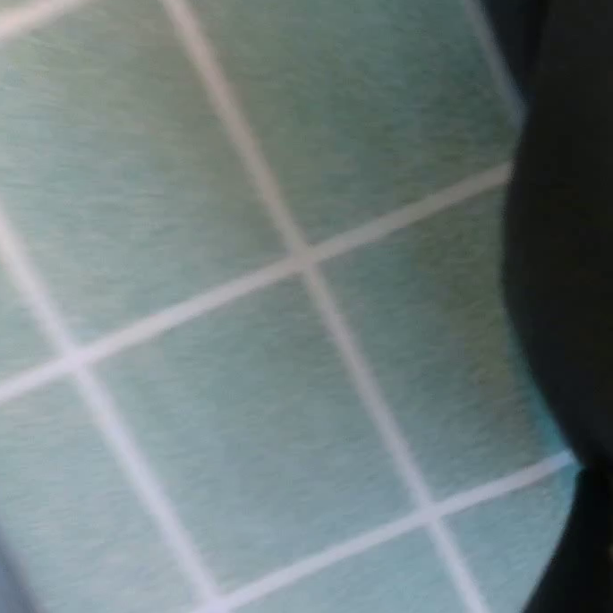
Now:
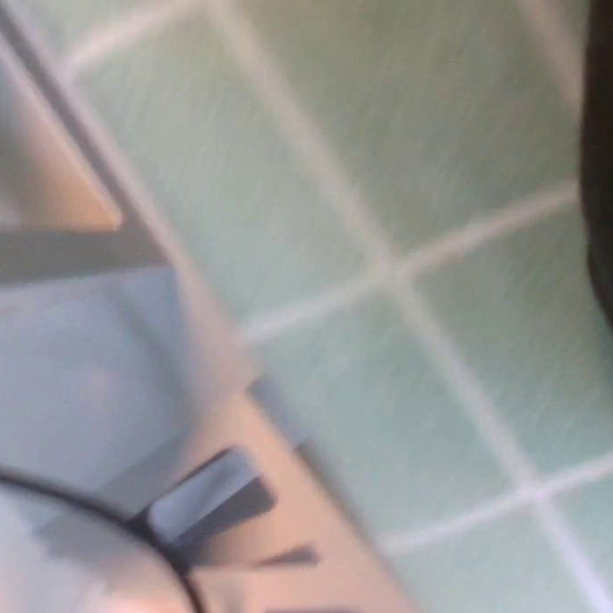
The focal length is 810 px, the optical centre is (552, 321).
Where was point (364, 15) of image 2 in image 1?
[216, 398]
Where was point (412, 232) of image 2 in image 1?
[250, 566]
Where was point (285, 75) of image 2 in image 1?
[143, 440]
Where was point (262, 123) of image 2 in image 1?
[120, 476]
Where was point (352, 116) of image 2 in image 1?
[201, 473]
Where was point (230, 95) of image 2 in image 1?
[93, 454]
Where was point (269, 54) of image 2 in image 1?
[131, 423]
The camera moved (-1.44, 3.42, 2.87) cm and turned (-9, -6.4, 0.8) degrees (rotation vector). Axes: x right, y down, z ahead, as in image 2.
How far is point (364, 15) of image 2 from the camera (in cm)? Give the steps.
Match in image 1: (216, 398)
Lens distortion: small
Corrected for the turn = (216, 398) rotated by (9, 6.4, -0.8) degrees = (319, 274)
Parallax in y = 274 - 15 = 259 px
Pixels from centre = 274 - 321 = -47 px
Depth = (focal length × move down - pixels from centre × move ahead) / parallax = (810 × 3.42 - (-47) × 2.87) / 259 = (2770.2 - (-134.89)) / 259 = 2905.09 / 259 = 11.2 cm
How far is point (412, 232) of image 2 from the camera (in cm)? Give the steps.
Match in image 1: (250, 566)
Lens distortion: small
Corrected for the turn = (250, 566) rotated by (9, 6.4, -0.8) degrees = (360, 430)
Parallax in y = 430 - 232 = 198 px
Pixels from centre = 430 - 321 = 109 px
Depth = (focal length × move down - pixels from centre × move ahead) / parallax = (810 × 3.42 - 109 × 2.87) / 198 = (2770.2 - 312.83) / 198 = 2457.37 / 198 = 12.4 cm
